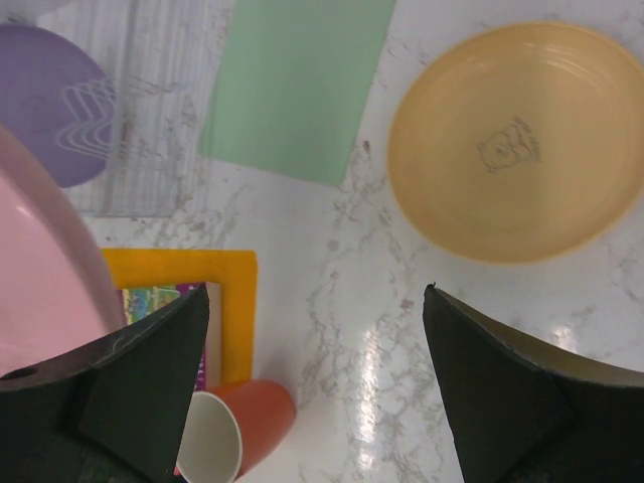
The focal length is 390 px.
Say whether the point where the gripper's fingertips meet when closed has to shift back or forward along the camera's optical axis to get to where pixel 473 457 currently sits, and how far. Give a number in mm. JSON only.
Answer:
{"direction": "back", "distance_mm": 46}

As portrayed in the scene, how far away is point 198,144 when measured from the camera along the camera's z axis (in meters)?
0.512

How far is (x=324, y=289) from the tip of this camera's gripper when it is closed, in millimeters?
261

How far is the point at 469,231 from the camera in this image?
0.339 meters

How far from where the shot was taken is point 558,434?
6.6cm

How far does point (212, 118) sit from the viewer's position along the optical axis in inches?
19.80

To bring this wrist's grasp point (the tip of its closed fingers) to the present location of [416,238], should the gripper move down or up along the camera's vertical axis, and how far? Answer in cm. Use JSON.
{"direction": "up", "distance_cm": 2.4}

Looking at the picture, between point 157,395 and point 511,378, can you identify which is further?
point 157,395

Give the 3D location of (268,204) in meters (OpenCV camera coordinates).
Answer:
(-0.060, -0.043, 0.451)

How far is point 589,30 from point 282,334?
379 millimetres

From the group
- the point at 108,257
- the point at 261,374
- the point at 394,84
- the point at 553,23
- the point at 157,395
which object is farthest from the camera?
the point at 108,257

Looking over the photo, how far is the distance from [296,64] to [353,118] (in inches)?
4.12

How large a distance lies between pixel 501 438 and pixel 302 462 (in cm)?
36.9

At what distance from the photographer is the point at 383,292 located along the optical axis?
1.239ft

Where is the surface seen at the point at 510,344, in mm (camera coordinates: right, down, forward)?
(44, 23, 89)

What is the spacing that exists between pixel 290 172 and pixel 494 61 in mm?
225

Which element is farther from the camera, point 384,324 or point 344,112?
point 344,112

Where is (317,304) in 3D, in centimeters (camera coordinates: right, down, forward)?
(-0.3, 6.4, 41.0)

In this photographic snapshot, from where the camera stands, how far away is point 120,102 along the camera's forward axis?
0.601 m

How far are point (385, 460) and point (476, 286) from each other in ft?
0.596

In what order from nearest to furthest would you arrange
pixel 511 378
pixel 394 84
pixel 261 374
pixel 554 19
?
1. pixel 511 378
2. pixel 554 19
3. pixel 394 84
4. pixel 261 374

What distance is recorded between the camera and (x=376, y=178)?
39.1 cm

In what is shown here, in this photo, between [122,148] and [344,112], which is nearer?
[344,112]

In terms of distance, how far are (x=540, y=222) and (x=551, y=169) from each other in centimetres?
4.4

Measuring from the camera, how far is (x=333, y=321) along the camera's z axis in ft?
1.312

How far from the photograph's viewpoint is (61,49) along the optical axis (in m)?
0.505

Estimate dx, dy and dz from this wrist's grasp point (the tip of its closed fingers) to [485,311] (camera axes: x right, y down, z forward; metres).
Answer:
(0.143, 0.038, 0.185)
